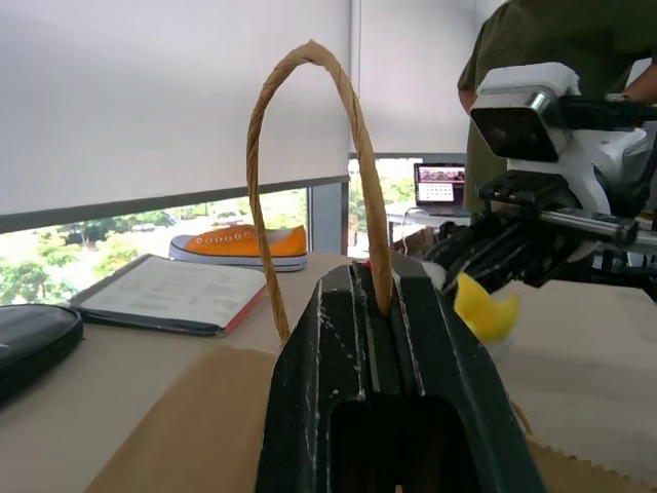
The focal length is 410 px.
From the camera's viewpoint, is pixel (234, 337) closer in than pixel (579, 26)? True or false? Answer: True
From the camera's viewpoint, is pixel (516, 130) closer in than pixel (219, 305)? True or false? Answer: True
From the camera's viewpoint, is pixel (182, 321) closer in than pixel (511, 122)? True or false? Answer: False
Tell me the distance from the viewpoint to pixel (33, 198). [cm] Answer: 61.0 cm
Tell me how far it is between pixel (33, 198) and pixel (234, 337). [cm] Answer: 40.3 cm
